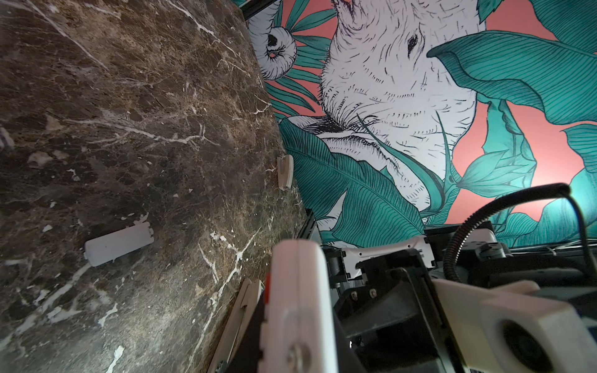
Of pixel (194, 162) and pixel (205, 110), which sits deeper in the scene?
pixel (205, 110)
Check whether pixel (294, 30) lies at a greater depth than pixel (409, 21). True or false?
true
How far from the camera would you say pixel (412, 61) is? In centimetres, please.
64.7 cm
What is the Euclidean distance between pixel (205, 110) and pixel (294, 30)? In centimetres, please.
51.0 cm
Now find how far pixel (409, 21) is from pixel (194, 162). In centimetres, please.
71.5 cm
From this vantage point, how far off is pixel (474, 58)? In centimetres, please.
59.7 cm
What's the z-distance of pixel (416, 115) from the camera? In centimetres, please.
67.7 cm
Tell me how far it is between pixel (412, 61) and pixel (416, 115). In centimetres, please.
15.4 cm
